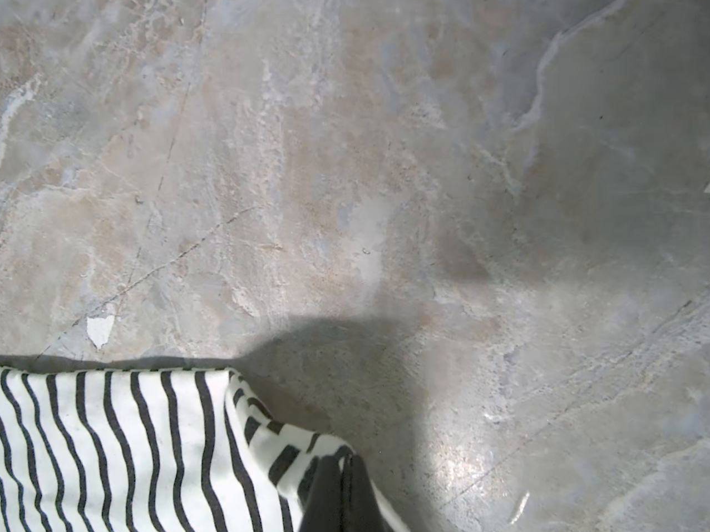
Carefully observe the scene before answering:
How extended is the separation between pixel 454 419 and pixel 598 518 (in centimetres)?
5.6

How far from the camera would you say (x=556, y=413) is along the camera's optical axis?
0.133 m

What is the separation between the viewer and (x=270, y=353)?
0.504 feet

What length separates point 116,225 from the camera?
0.528 feet

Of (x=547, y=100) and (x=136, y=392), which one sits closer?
(x=547, y=100)

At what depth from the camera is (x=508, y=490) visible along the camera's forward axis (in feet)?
0.462

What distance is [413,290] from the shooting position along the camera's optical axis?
0.136 meters

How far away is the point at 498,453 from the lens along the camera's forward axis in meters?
0.139

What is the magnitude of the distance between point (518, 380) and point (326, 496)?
83 millimetres

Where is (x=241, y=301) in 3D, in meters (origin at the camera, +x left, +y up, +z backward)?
(0.048, -0.014, -0.153)

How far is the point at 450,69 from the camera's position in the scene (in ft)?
0.399

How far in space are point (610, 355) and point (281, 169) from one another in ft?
0.411

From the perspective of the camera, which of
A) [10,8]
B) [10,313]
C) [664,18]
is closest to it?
[664,18]

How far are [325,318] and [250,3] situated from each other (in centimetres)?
11.1

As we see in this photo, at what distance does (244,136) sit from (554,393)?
0.458 ft

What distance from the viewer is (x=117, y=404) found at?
0.570 ft

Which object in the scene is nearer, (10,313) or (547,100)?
(547,100)

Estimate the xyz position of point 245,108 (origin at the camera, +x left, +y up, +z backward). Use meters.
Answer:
(0.042, 0.056, -0.139)

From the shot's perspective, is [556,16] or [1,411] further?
[1,411]

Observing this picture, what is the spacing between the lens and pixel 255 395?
157 mm

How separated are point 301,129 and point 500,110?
67mm

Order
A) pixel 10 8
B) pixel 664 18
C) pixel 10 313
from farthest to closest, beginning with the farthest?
pixel 10 313 → pixel 10 8 → pixel 664 18

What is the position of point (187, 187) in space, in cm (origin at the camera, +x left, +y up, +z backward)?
(6.9, 3.0, -15.0)
